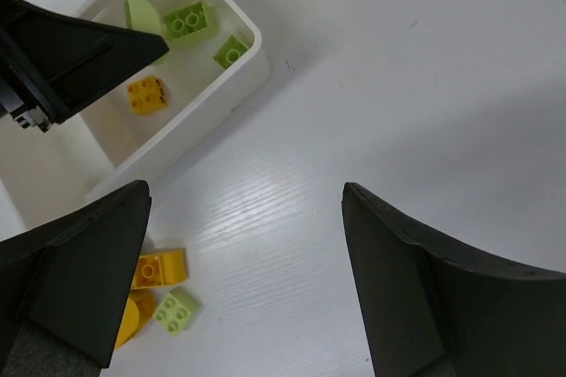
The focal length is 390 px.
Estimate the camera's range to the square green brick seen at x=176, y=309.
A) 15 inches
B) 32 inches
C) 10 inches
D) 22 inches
A
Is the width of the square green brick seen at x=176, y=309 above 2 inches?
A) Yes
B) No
B
